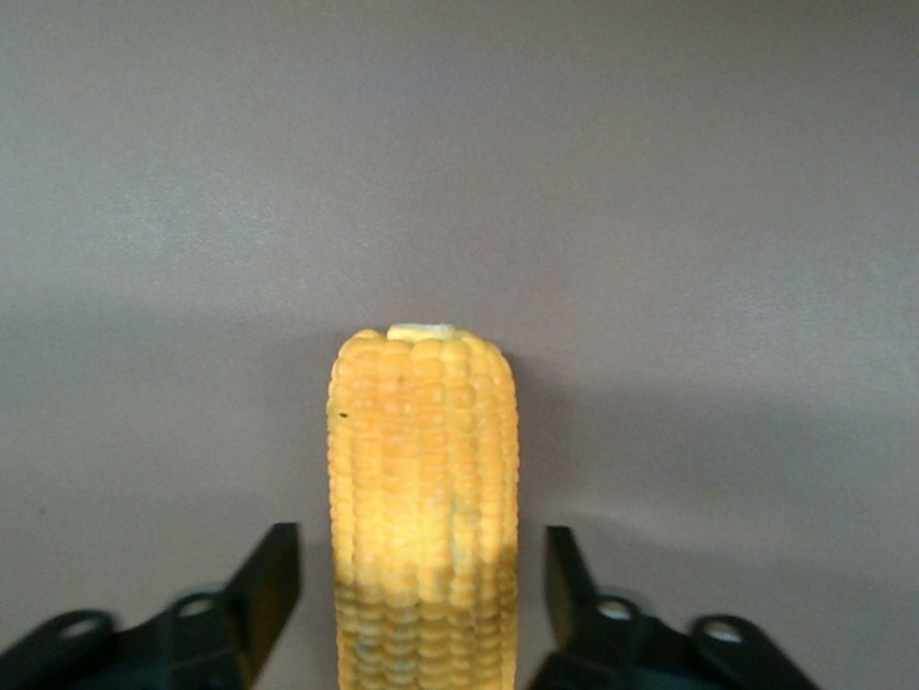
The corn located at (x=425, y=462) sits 48 millimetres from the gripper's fingertips.
